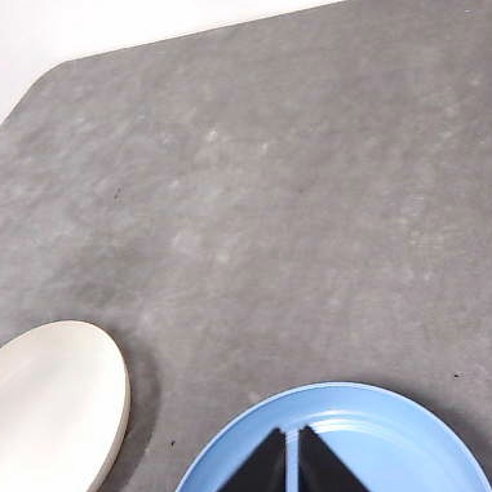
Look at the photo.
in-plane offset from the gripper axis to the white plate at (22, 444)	left by 21.7 centimeters; down by 20.5 centimeters
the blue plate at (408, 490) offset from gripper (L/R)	right by 6.6 centimeters
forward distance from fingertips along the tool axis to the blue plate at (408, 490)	16.2 centimeters
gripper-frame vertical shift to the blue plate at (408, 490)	down by 14.1 centimeters
